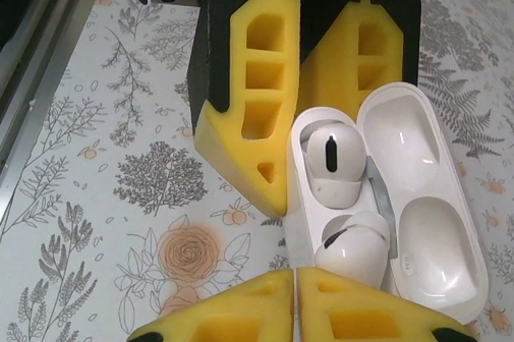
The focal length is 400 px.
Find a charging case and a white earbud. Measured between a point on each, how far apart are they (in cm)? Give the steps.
Charging case: at (437, 271), depth: about 9.2 cm
White earbud: at (335, 157), depth: about 9.8 cm
Gap in the image plane: about 3.5 cm
Depth gap = 9.8 - 9.2 = 0.6 cm
Straight-line distance = sqrt(gap in the image plane^2 + depth gap^2) = sqrt(3.5^2 + 0.6^2) = 3.6 cm
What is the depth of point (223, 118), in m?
0.105
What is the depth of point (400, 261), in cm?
9.7
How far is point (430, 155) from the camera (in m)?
0.098
